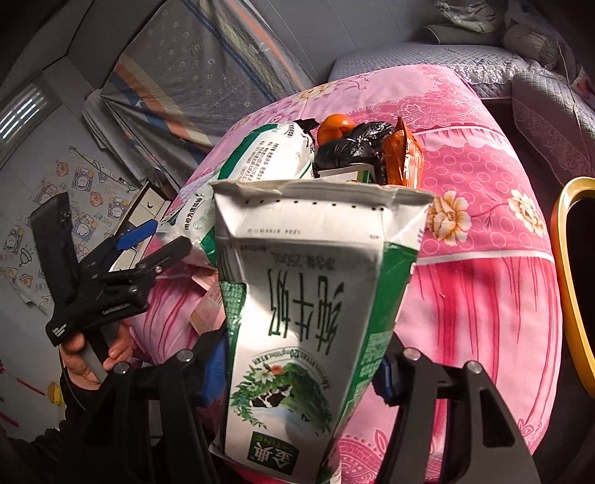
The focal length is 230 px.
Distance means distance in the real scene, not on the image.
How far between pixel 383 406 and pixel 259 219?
12.9 centimetres

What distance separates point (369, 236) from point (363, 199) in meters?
0.013

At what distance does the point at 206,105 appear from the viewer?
4.407ft

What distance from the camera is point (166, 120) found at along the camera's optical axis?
145.1cm

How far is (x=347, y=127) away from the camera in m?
0.254

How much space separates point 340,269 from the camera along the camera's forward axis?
67 mm

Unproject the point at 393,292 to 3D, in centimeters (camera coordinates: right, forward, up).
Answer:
(3.0, 6.6, -1.2)

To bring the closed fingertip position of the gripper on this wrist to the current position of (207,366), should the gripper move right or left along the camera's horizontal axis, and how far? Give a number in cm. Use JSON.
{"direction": "left", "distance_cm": 3.4}

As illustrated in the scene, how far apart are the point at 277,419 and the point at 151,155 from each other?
96.38 inches

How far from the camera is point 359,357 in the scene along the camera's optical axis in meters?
0.068

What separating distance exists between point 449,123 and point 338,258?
11.21 inches

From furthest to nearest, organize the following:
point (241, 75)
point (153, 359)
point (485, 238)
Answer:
point (241, 75) > point (153, 359) > point (485, 238)

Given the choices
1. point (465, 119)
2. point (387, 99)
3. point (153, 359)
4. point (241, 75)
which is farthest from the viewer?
point (241, 75)

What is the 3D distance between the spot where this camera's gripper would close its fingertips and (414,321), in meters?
0.077

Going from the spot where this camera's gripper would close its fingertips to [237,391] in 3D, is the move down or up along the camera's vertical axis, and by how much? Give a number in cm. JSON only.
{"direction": "down", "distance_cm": 2.0}

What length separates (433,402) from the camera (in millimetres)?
50

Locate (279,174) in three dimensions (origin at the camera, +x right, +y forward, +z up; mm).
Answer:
(-17, 207, 75)

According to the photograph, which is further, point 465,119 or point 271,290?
point 465,119

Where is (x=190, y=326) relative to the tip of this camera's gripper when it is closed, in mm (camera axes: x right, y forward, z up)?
(-119, 96, -45)

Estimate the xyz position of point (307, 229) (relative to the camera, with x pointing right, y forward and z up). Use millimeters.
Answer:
(3, 70, 7)

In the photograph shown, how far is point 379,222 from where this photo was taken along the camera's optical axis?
0.066 metres

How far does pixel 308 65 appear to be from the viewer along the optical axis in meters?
1.399

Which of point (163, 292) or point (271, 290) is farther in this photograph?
point (163, 292)

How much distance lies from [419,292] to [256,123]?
0.601m

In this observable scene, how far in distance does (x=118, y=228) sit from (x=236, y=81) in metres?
1.789

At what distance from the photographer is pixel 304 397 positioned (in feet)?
0.253

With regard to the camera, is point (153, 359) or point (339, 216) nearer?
point (339, 216)
